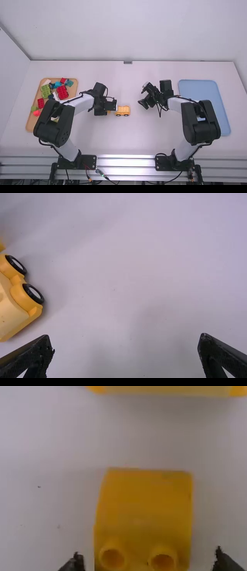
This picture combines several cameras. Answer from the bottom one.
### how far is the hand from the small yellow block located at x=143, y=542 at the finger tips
18mm.

